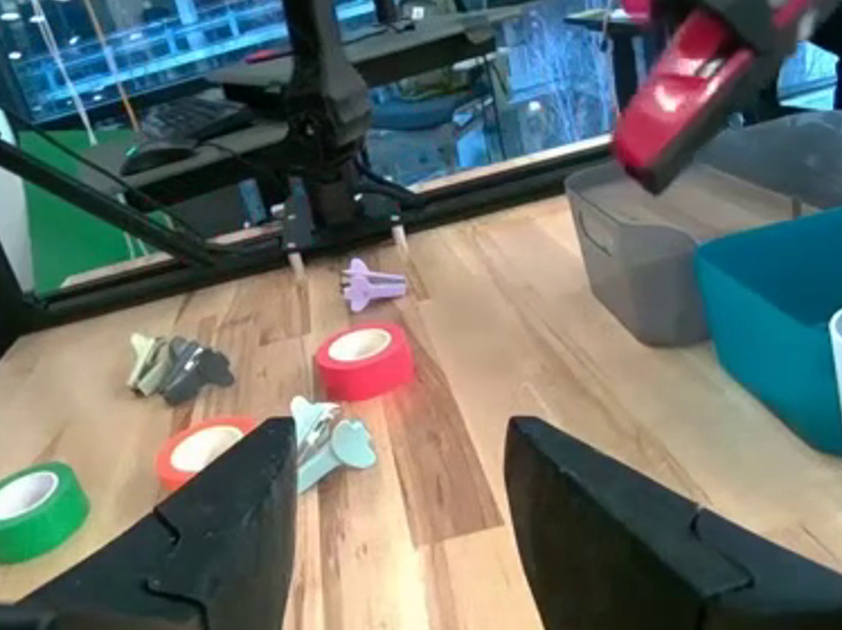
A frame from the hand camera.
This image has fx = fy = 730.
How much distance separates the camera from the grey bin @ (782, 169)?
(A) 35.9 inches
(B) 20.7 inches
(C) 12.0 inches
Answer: B
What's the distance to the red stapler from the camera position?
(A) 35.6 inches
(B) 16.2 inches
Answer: B
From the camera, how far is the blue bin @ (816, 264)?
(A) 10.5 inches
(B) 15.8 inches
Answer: B
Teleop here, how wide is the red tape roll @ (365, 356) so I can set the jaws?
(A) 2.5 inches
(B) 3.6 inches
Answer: A
